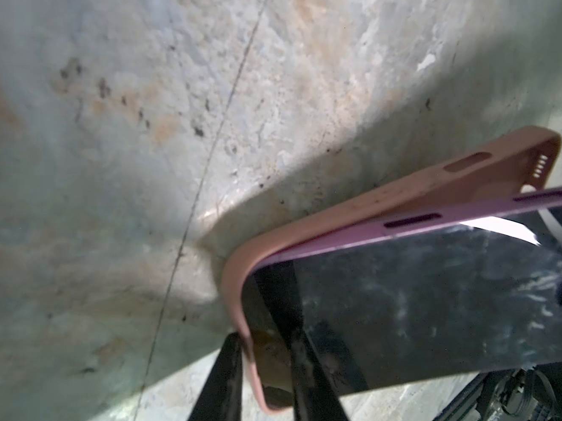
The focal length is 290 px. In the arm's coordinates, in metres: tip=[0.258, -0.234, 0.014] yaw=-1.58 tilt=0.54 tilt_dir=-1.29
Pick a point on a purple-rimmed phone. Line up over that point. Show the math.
Purple-rimmed phone: at (415, 304)
Where the gripper would land: (262, 345)
Gap right in the picture ≈ 0.044 m
Gap up in the picture ≈ 0.012 m
Picture right, in the arm's axes = (cos(yaw), sin(yaw)) = (cos(-1.58), sin(-1.58)) = (-0.009, -1.000)
Picture up, in the arm's axes = (-sin(yaw), cos(yaw)) = (1.000, -0.009)
Move = gap right × picture right + gap up × picture up = 0.044 × (-0.009, -1.000) + 0.012 × (1.000, -0.009) = (0.012, -0.044) m
Goal = tip + move = (0.258, -0.234) + (0.012, -0.044) = (0.270, -0.278) m
Distance to move = √(0.012² + (-0.044)²) = 0.046 m
Already lined up (within 0.02 m)? 0.046 ≥ 0.02, so no
